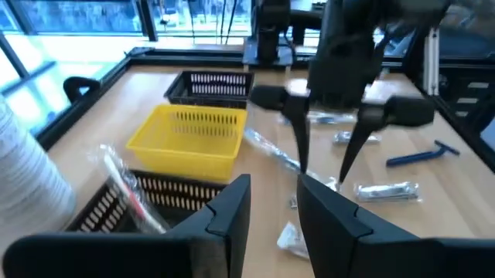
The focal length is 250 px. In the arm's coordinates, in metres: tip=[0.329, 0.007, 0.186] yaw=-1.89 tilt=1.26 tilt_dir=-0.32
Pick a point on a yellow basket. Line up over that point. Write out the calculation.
Yellow basket: pixel (184, 143)
Going straight down, the gripper lands: below the image
Offset right in the image ≈ -0.119 m
Offset up in the image ≈ 0.258 m
Image right, in the arm's axes = (cos(yaw), sin(yaw)) = (cos(-1.89), sin(-1.89)) = (-0.314, -0.949)
Image up, in the arm's axes = (-sin(yaw), cos(yaw)) = (0.949, -0.314)
Move = offset right × image right + offset up × image up = -0.119 × (-0.314, -0.949) + 0.258 × (0.949, -0.314) = (0.282, 0.032) m
New position = tip + move = (0.329, 0.007) + (0.282, 0.032) = (0.611, 0.039) m
Length of the move = √(0.282² + 0.032²) = 0.284 m
Lined up before moving (within 0.02 m)? 0.284 ≥ 0.02, so no
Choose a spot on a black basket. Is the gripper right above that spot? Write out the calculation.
Black basket: pixel (217, 89)
Going straight down, the gripper lands: below the image
Offset right in the image ≈ -0.077 m
Offset up in the image ≈ 0.409 m
Image right, in the arm's axes = (cos(yaw), sin(yaw)) = (cos(-1.89), sin(-1.89)) = (-0.314, -0.949)
Image up, in the arm's axes = (-sin(yaw), cos(yaw)) = (0.949, -0.314)
Move = offset right × image right + offset up × image up = -0.077 × (-0.314, -0.949) + 0.409 × (0.949, -0.314) = (0.412, -0.055) m
New position = tip + move = (0.329, 0.007) + (0.412, -0.055) = (0.741, -0.048) m
Length of the move = √(0.412² + (-0.055)²) = 0.416 m
Lined up (within 0.02 m)? 0.416 ≥ 0.02, so no
